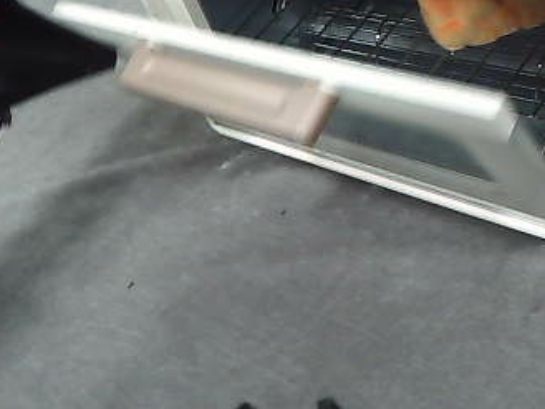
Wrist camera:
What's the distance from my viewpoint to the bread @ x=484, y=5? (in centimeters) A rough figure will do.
37 cm
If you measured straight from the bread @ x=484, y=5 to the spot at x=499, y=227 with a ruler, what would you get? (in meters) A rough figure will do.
0.15 m
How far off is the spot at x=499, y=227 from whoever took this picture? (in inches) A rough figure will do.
18 in
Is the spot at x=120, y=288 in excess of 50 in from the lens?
No
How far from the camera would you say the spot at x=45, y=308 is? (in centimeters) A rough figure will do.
55 cm
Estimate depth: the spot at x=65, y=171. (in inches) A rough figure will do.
26 in
